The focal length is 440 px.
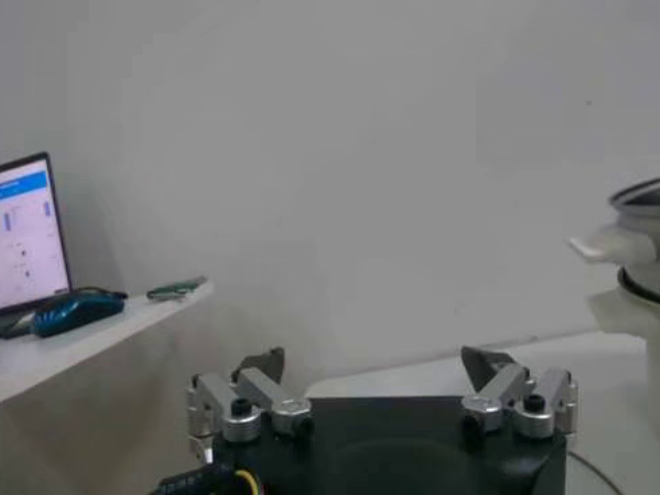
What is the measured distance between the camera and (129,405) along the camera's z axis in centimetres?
87.0

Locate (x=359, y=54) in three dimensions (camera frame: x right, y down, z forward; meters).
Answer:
(0.045, -0.292, 0.676)

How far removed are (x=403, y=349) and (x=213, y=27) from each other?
0.608 meters

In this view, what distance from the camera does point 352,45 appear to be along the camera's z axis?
2.220 feet

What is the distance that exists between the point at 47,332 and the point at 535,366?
59.9 cm

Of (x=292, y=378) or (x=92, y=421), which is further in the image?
(x=92, y=421)

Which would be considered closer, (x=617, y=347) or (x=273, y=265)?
(x=617, y=347)

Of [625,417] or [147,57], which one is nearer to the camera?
[625,417]

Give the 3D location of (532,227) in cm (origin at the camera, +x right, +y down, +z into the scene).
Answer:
(30.2, -2.9, 64.7)

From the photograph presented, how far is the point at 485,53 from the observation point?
63.0 centimetres

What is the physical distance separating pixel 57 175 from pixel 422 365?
74.3 cm

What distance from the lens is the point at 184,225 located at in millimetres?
791

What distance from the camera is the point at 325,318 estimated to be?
0.748 m

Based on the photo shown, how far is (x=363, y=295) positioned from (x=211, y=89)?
0.422 meters

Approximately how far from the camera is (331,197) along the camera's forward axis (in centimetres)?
71.8

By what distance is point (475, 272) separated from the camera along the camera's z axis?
2.223 feet

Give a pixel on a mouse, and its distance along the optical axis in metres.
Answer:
(71, 312), 0.510 metres

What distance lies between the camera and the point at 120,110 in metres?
0.792
